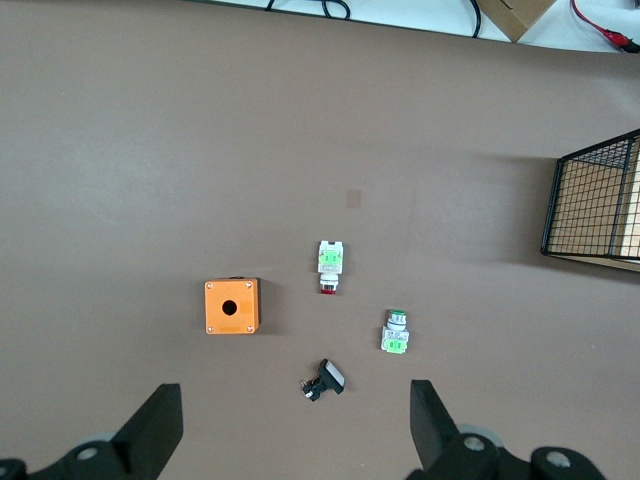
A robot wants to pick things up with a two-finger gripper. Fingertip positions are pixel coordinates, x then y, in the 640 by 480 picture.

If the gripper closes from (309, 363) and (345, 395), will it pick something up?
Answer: Yes

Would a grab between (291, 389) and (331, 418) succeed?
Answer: No

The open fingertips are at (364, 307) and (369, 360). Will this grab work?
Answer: No

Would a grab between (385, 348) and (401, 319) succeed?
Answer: No

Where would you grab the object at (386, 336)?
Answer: [[376, 326], [412, 333]]

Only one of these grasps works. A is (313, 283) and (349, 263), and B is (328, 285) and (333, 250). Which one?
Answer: A

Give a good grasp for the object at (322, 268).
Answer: [[312, 266], [347, 267]]

